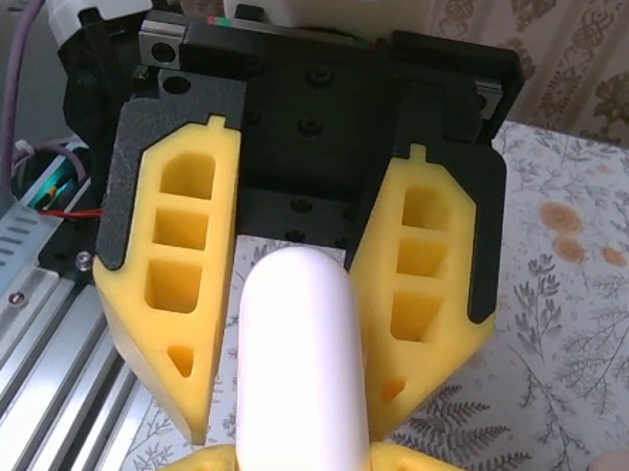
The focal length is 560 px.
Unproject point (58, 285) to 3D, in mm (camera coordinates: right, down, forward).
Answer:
(-178, 35, 378)

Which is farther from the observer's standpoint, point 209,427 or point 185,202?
point 209,427

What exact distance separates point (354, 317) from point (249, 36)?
0.078 m

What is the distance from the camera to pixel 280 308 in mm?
92

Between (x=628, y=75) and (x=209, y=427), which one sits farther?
(x=628, y=75)

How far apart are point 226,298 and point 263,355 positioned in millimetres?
30

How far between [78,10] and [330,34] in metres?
0.240

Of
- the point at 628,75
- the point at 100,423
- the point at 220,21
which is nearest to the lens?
the point at 220,21

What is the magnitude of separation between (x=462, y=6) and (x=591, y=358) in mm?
406

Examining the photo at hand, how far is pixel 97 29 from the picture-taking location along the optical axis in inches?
12.57

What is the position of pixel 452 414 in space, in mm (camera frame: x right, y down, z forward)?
(88, 115, 351)

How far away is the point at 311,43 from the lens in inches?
5.42

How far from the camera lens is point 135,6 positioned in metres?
0.337

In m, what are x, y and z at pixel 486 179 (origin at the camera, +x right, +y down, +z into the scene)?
(0.039, -0.013, 0.128)

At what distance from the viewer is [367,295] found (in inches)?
4.62

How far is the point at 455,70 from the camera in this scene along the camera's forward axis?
14.6 centimetres

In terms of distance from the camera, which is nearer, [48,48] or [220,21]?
[220,21]

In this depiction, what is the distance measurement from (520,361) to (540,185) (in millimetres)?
214

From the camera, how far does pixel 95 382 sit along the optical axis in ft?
1.100

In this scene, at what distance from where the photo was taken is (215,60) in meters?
0.135

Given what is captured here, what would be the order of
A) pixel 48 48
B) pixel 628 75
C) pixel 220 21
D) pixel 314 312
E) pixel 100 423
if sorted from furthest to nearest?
1. pixel 628 75
2. pixel 48 48
3. pixel 100 423
4. pixel 220 21
5. pixel 314 312

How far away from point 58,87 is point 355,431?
559 millimetres

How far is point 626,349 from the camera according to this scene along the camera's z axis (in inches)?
16.08
